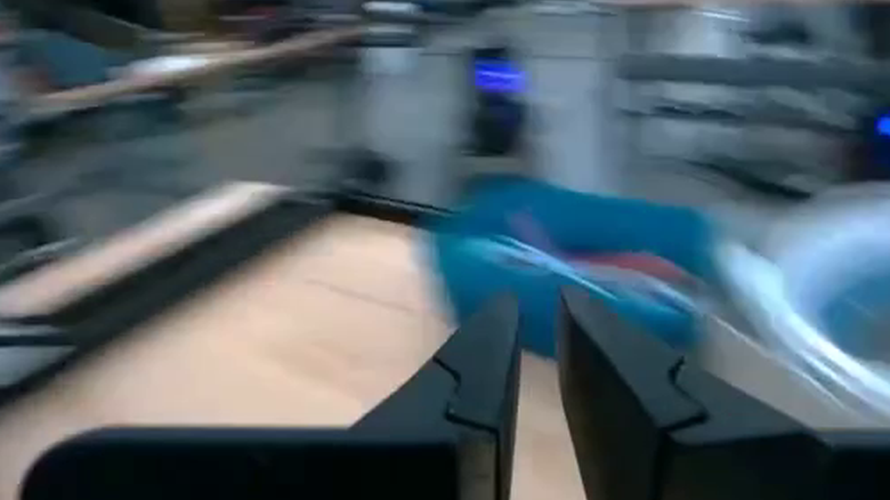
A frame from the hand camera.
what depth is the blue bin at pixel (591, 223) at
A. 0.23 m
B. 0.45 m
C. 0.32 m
B
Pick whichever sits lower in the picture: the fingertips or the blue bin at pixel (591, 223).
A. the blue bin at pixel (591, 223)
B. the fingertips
B
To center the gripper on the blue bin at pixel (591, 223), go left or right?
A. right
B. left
A
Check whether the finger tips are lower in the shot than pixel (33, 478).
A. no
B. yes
A
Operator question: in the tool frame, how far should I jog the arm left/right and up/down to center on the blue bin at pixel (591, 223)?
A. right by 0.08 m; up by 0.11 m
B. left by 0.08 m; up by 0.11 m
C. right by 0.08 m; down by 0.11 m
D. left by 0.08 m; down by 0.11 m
C
